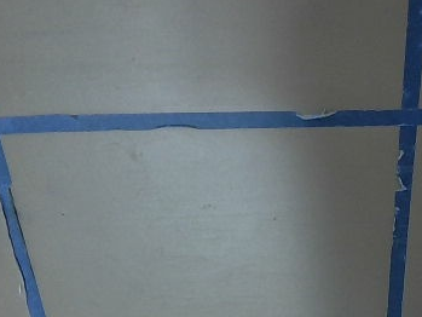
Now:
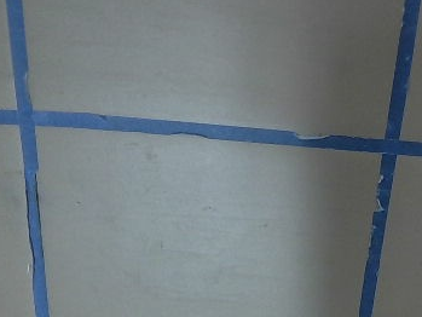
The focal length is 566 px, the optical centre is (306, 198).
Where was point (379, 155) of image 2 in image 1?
[396, 128]
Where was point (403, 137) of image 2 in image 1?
out of view
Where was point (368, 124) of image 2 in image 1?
[380, 93]
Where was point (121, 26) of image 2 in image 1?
[79, 8]
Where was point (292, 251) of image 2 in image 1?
[307, 243]
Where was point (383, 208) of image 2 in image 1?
[406, 187]
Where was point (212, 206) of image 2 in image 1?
[212, 204]
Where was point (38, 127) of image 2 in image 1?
[3, 136]
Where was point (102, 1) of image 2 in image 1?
out of view
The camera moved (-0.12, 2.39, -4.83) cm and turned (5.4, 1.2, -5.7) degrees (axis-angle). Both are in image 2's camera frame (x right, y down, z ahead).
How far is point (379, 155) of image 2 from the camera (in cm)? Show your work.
In image 1: (396, 128)
Lens distortion: small
Corrected for the turn = (396, 128) rotated by (-5.4, -1.2, 5.7) degrees = (387, 190)
Shift in y = 190 - 155 = 35 px
Pixels from centre = 190 - 198 = -8 px
Depth = (focal length · move down - pixels from centre · move ahead) / shift = (566 · 2.39 - (-8) · (-4.83)) / 35 = (1352.74 - 38.64) / 35 = 1314.1 / 35 = 37.5 cm
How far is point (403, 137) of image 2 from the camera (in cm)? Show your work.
In image 1: out of view, so can't triangulate
Depth by eye ≈ 36.9 cm
